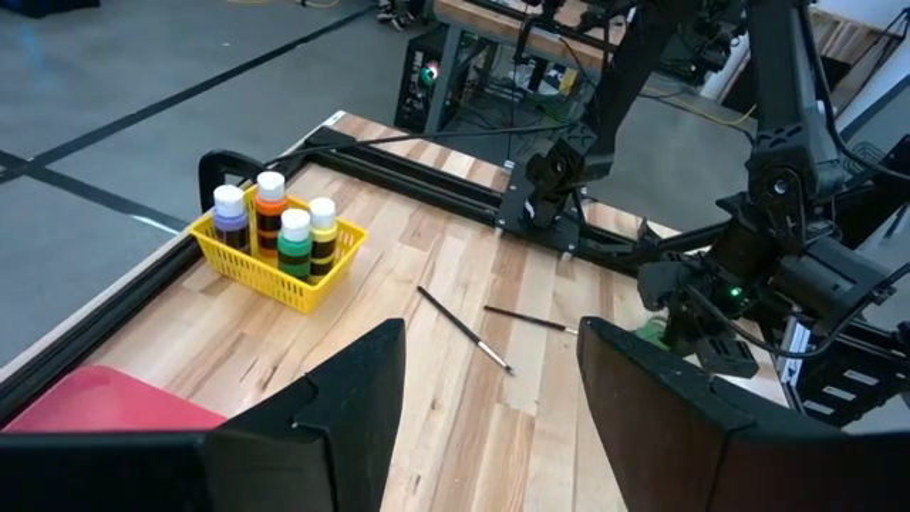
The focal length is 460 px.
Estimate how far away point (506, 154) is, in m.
2.397
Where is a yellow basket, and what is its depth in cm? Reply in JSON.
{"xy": [248, 269], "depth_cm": 47.3}
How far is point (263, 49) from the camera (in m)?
3.088
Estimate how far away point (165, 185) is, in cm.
186.1
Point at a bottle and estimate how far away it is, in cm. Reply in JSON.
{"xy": [232, 218], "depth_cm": 46.0}
